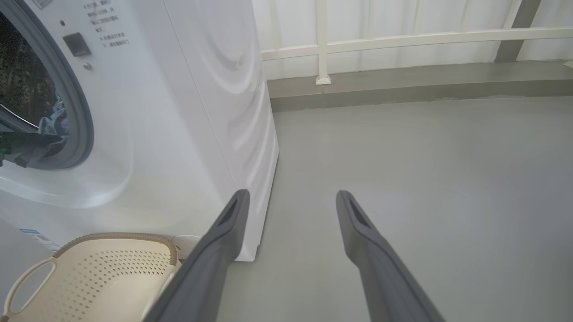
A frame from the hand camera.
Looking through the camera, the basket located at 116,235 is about 45 cm away.
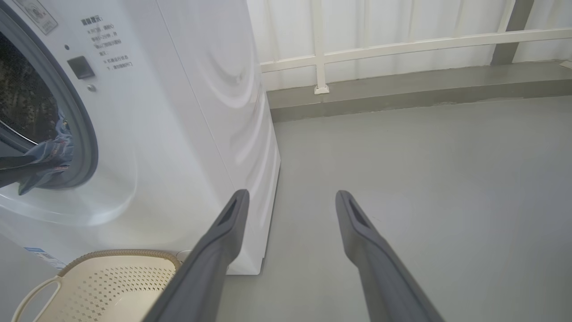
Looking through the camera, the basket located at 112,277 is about 50 cm away.
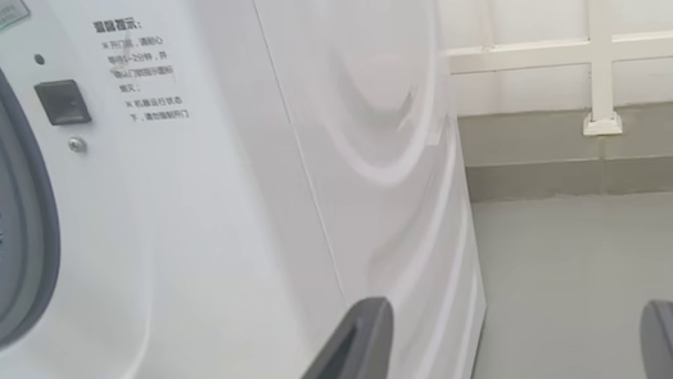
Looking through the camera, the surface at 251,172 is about 33 cm away.
